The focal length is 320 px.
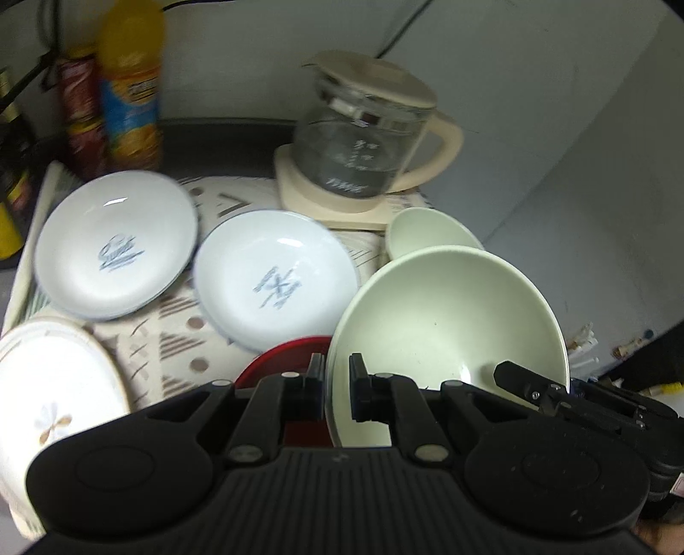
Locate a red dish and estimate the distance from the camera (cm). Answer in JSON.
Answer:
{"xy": [281, 362], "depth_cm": 23.8}

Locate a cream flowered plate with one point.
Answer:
(51, 392)

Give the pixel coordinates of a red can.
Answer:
(81, 110)

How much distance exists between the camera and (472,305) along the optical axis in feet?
0.63

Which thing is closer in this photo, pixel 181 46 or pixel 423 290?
pixel 423 290

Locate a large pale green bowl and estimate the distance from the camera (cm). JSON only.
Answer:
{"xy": [449, 316], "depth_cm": 19.7}

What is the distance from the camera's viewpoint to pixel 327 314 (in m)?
0.35

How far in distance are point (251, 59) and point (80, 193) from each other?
290mm

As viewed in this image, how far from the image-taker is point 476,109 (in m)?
0.53

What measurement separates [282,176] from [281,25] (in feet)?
0.73

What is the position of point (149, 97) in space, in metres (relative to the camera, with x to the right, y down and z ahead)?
(-0.223, -0.223, 0.277)

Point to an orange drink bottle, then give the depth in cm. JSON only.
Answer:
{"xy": [128, 86], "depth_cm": 24.2}

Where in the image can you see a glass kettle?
[363,144]

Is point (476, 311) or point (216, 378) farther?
point (216, 378)

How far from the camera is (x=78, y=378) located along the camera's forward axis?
215mm

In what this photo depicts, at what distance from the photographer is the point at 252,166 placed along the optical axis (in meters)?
0.43

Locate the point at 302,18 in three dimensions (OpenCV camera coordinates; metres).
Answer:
(-0.050, -0.360, 0.313)

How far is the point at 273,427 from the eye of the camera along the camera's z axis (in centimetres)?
7.1

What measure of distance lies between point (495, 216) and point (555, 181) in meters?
0.24

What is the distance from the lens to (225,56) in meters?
0.33

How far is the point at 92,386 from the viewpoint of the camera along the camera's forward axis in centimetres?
21.7

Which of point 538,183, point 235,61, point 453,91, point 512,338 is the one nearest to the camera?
point 512,338
